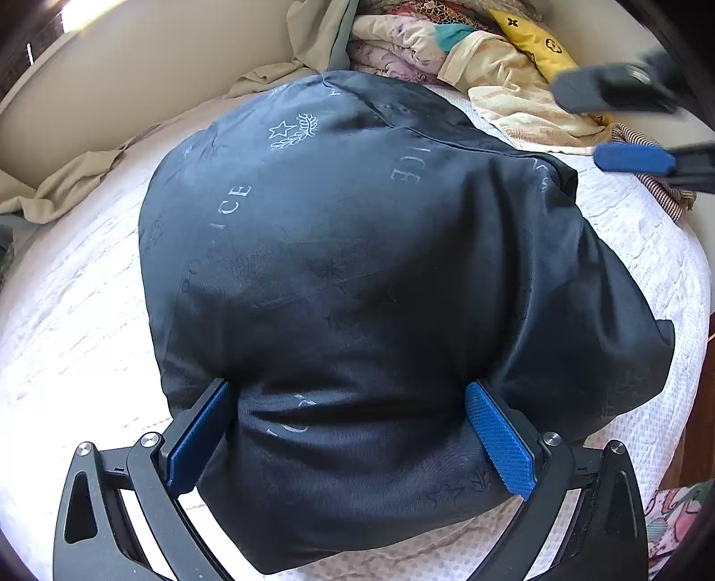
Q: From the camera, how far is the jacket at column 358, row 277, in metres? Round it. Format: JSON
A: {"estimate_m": 0.10}
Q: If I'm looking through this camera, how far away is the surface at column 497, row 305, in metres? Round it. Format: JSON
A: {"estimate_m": 0.10}
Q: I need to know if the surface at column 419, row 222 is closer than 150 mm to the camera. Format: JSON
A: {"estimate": true}
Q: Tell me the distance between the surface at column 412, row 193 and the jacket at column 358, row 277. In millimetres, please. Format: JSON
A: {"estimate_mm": 42}
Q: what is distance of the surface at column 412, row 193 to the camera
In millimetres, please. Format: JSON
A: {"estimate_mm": 104}
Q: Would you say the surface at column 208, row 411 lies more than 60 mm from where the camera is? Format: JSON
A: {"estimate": true}
